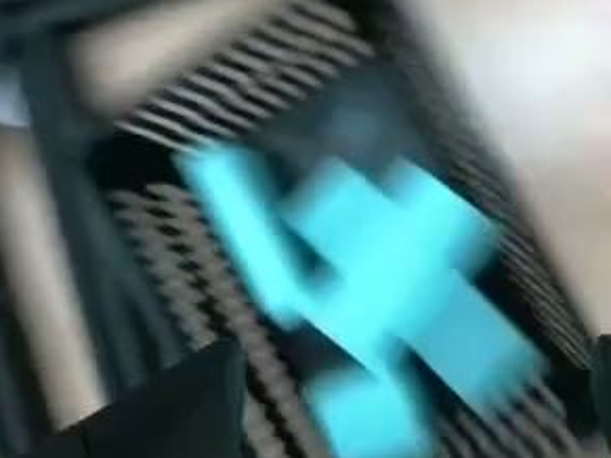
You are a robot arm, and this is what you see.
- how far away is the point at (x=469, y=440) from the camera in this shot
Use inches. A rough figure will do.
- 9 in
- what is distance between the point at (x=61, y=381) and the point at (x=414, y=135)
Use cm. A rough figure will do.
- 17 cm
